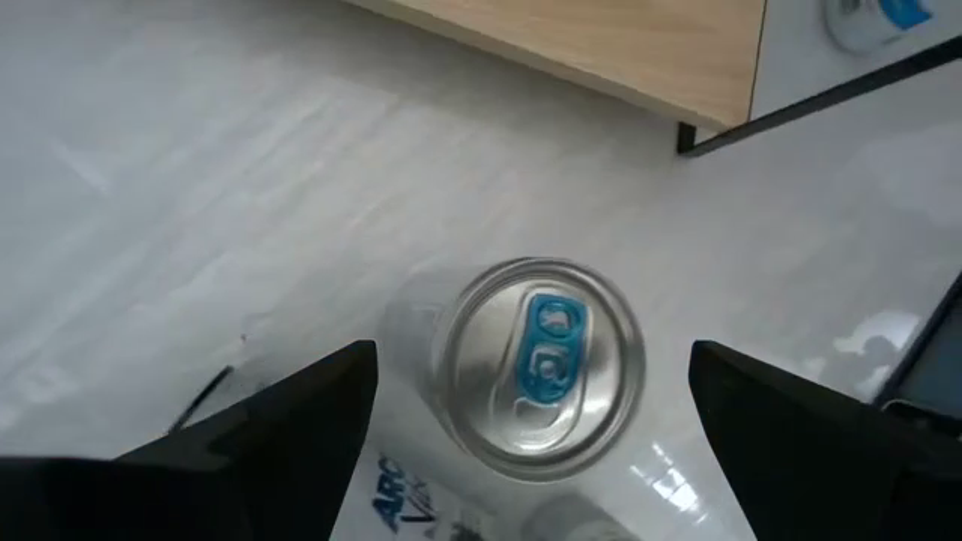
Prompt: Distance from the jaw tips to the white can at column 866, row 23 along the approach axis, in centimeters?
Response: ~25 cm.

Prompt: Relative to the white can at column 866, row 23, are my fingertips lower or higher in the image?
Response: Lower.

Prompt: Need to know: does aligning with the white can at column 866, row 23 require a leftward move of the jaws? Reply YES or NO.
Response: NO.

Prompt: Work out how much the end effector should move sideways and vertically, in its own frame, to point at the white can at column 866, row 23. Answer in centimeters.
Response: Right: 23 cm / up: 10 cm.

